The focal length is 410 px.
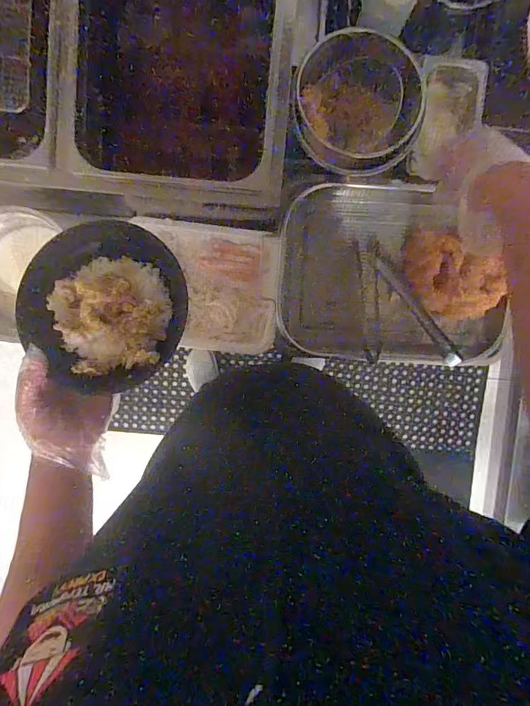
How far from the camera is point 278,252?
2.259ft

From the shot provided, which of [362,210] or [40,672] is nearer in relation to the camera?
[40,672]

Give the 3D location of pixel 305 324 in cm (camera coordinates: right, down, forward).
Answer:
(7.1, -5.0, 71.1)

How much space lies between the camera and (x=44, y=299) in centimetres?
44.0

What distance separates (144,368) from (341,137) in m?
0.464

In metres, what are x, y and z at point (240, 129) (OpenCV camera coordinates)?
(-0.039, -0.358, 0.652)

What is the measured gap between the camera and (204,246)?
0.699 meters

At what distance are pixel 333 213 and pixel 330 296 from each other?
0.464 ft

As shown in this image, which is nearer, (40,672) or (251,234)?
(40,672)

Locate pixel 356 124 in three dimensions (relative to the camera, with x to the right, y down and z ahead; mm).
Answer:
(138, -345, 615)

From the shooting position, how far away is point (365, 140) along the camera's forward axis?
0.624m

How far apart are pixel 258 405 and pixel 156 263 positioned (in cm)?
31.5

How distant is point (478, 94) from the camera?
644 mm

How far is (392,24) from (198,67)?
28.0cm

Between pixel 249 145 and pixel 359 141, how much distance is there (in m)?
0.174

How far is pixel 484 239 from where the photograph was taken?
636 mm

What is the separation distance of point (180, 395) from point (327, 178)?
0.417 metres

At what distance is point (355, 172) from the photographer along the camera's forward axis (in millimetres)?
654

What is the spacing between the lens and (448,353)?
667 millimetres

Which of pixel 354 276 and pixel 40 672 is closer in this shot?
pixel 40 672

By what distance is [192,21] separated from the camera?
577 mm
